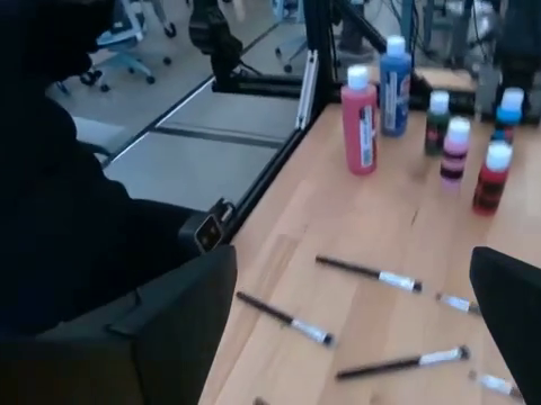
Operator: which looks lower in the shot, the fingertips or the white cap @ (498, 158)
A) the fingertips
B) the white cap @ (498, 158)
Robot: A
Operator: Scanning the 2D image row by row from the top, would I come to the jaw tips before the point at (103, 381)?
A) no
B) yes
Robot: B
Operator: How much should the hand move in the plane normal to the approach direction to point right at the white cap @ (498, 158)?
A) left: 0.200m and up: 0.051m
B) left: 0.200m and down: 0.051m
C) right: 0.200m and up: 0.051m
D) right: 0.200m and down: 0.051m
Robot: D
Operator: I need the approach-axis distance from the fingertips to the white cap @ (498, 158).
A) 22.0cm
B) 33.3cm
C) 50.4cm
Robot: B
